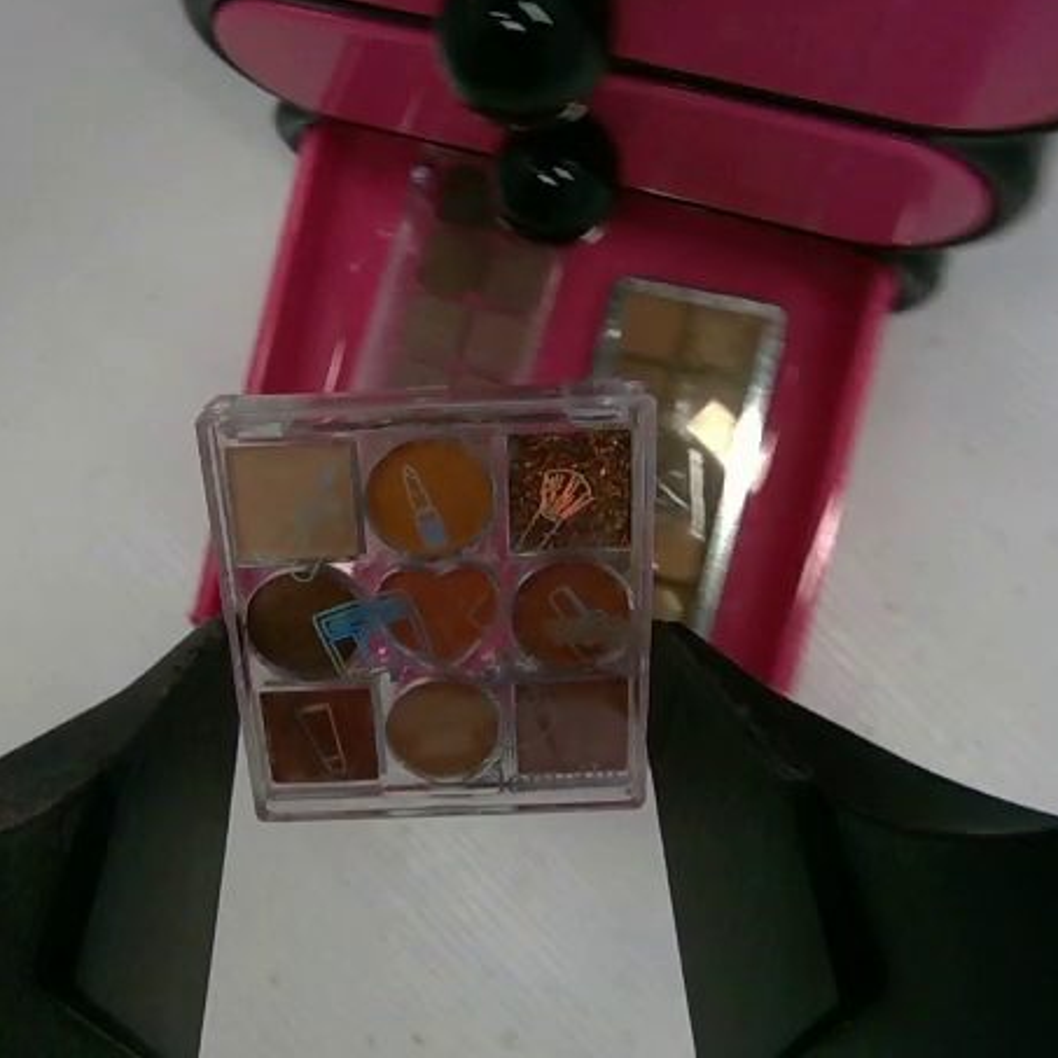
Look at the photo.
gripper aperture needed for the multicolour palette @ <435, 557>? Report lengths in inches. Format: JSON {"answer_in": 2.6}
